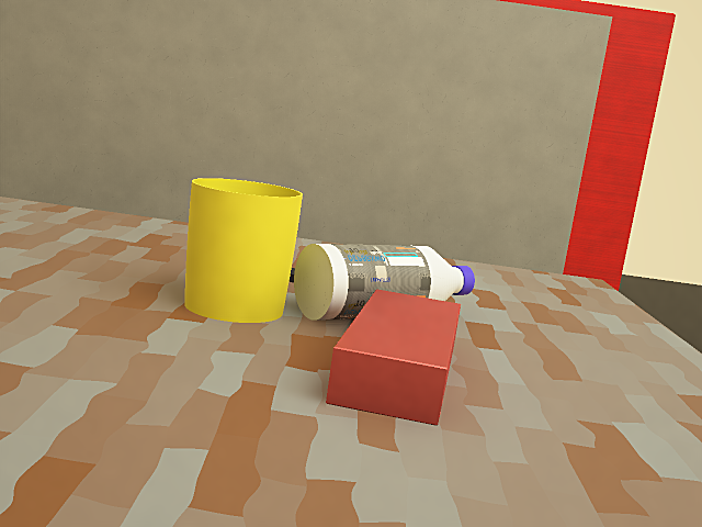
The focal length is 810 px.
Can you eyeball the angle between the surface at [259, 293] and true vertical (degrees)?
3
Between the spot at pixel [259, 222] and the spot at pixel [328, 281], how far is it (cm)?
8.2
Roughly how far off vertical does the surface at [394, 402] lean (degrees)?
0
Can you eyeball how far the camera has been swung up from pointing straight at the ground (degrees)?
79
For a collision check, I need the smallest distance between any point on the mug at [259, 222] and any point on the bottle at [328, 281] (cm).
0.9
